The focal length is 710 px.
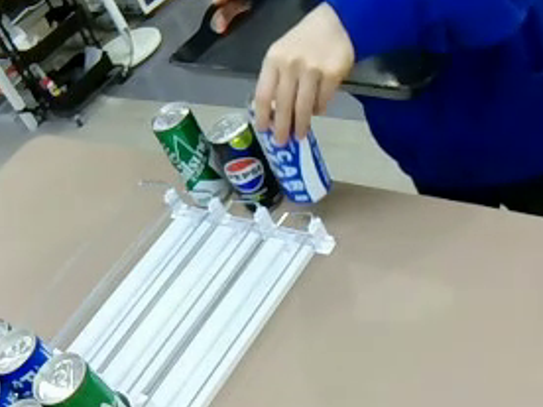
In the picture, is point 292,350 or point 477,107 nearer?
point 292,350

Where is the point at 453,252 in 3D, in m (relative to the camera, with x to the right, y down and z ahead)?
(0.180, 0.048, 0.694)

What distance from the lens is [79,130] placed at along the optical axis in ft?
10.688

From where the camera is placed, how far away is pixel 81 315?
2.727 feet

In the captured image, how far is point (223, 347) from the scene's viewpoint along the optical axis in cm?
71.0

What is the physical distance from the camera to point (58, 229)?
99.4 centimetres

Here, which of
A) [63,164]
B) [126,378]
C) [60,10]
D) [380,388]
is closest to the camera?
[380,388]

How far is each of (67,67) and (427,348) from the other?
130.10 inches

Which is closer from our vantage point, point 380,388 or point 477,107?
point 380,388

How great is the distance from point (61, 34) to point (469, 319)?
3.053 m

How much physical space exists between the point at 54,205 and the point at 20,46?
2.465 m

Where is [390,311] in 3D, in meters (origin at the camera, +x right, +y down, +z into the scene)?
(0.113, 0.103, 0.673)

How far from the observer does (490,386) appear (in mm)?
574

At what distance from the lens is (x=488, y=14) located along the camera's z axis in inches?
24.13

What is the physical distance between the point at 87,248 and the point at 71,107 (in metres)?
2.573

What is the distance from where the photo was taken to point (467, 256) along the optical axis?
686 millimetres

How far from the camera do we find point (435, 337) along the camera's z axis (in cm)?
63.1

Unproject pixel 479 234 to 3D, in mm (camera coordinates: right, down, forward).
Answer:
(208, 30, 699)

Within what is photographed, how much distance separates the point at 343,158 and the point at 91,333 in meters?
1.661

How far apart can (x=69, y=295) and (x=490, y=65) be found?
588 millimetres

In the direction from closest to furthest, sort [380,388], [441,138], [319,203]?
[380,388], [319,203], [441,138]

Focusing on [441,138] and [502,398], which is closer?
[502,398]

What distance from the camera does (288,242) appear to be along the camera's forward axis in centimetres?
78.1
